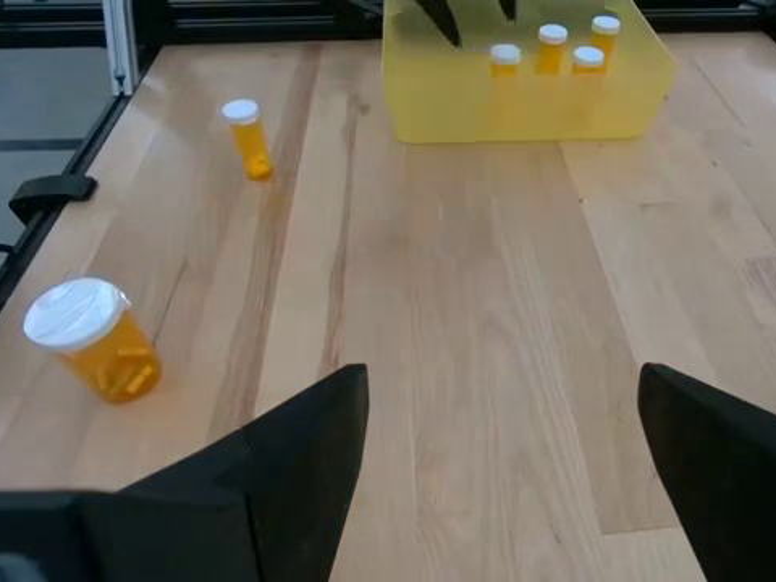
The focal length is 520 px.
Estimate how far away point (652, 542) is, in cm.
26.0
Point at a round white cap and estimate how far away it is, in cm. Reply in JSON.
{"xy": [552, 31], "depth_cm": 48.7}
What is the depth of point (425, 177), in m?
0.447
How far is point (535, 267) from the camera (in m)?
0.380
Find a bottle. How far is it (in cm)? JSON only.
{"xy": [243, 107], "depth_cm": 40.3}
